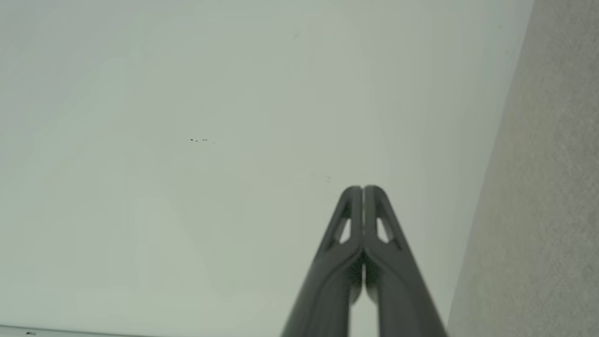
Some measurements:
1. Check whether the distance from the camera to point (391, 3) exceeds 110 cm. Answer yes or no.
no
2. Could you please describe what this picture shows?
A dark grey gripper with closed fingers is in front of a pale, smooth surface with a few small dark marks, and a speckled grey-beige area lies along the right side.
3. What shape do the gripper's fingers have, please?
They taper towards narrow, rounded tips.
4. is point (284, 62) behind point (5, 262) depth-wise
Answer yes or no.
no
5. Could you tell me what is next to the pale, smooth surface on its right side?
A speckled grey-beige surface is next to it on the right.
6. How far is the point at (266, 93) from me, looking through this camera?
66.1 cm
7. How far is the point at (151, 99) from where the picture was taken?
71.3 cm
